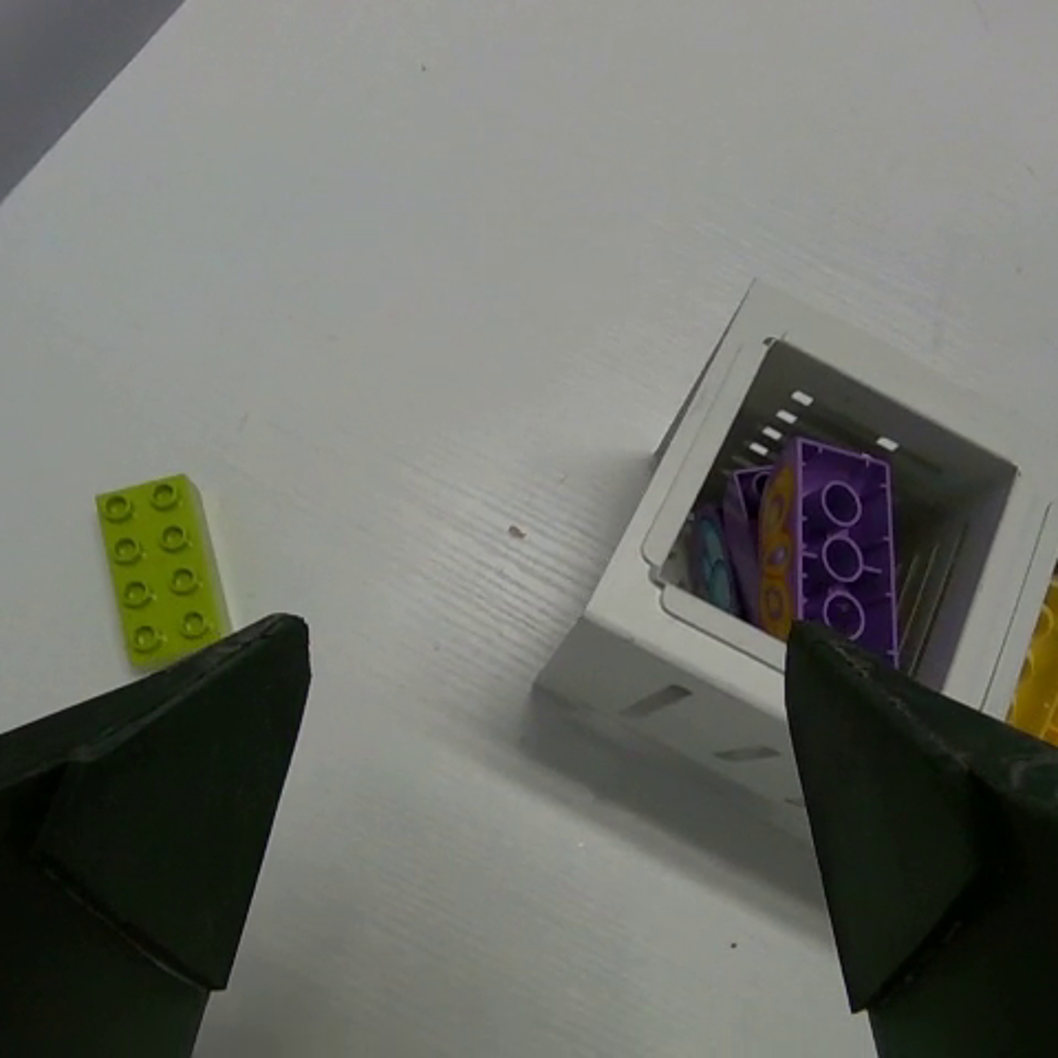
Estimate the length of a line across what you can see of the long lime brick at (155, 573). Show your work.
True size ≈ 3.4 cm
Edge pixels: (114, 583), (215, 561)
Size in the image = √((215 - 114)² + (583 - 561)²) = 103 px
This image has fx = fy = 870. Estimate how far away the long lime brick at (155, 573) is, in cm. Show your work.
Depth = focal length × true size / size in the image = 870 × 3.4 / 103 = 28.7 cm
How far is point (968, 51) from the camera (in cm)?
44.1
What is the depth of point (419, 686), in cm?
32.0
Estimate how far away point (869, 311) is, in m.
0.39
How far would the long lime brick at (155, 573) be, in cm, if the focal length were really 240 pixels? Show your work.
Depth = focal length × true size / size in the image = 240 × 3.4 / 103 = 7.9 cm
